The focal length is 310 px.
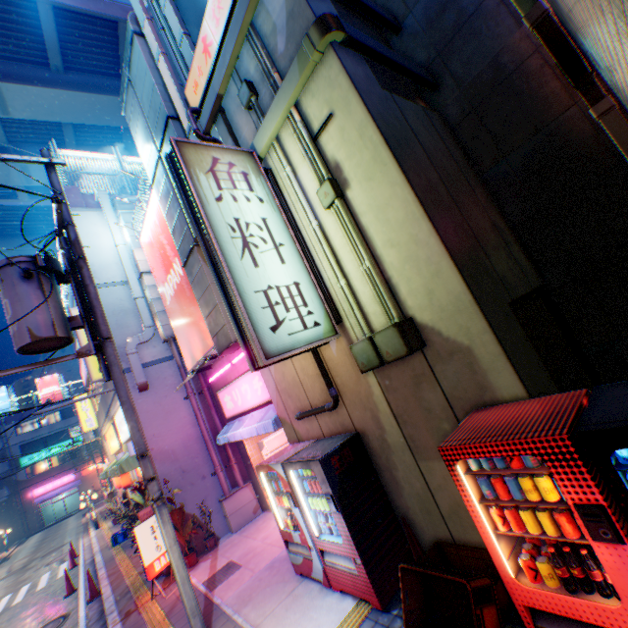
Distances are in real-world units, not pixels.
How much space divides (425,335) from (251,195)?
3.23 meters

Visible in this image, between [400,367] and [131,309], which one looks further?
[131,309]

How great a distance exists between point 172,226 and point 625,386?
872cm

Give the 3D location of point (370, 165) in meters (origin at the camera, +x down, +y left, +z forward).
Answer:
(-1.89, -0.72, 3.99)

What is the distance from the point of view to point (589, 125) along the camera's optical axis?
429 cm

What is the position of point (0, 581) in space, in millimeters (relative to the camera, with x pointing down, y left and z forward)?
(16526, 19376, 19406)

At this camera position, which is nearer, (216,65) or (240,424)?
(216,65)

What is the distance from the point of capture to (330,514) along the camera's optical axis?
4.98 meters

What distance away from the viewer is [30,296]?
17.7ft

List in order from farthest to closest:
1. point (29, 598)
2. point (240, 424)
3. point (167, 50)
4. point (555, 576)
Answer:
point (29, 598)
point (240, 424)
point (167, 50)
point (555, 576)

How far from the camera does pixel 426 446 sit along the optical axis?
425 centimetres

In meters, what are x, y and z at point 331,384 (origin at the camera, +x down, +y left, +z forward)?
(1.16, -0.28, 5.20)

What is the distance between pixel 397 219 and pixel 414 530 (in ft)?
14.8

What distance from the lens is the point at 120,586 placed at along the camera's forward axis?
920 centimetres

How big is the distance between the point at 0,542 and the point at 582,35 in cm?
6058

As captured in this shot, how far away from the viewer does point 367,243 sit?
4273 mm

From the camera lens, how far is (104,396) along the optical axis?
50.4ft

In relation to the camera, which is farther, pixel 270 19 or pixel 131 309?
pixel 131 309

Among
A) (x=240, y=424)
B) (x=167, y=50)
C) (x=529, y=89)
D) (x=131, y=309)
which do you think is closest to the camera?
(x=529, y=89)

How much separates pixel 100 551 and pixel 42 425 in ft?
143

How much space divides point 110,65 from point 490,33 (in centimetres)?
2277

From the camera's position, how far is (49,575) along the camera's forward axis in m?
15.3

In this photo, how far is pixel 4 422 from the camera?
142ft
